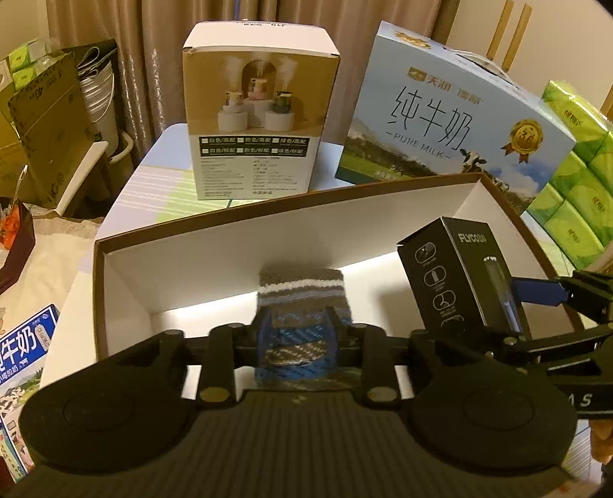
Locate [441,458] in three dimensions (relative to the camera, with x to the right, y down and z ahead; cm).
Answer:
(2.7, 4.0, 3.7)

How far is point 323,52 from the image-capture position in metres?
0.198

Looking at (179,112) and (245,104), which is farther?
(179,112)

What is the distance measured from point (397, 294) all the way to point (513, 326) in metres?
0.148

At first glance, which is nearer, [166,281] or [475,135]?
[166,281]

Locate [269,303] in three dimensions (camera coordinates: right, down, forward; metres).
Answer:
(-0.025, 0.049, 0.229)

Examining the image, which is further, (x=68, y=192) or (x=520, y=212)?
(x=68, y=192)

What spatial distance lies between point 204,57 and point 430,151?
25.8cm

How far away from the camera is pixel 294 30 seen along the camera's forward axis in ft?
0.717

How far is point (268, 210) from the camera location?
0.180 m

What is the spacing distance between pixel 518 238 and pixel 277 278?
0.234m

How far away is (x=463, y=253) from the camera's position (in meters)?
0.148

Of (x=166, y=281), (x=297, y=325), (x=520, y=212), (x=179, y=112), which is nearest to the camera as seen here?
(x=166, y=281)

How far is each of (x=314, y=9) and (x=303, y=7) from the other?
0.045 metres

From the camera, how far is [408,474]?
0.035 meters

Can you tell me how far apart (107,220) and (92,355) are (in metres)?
0.160

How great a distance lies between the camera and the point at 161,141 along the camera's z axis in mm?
371

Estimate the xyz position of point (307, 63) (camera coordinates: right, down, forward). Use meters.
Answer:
(0.007, -0.148, 0.202)

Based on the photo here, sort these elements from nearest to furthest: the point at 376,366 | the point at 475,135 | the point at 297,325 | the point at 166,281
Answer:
the point at 376,366, the point at 166,281, the point at 297,325, the point at 475,135

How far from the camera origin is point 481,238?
0.547 feet

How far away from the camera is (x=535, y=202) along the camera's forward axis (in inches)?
15.33

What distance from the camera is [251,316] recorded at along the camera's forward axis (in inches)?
9.74

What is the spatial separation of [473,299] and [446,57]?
0.792ft
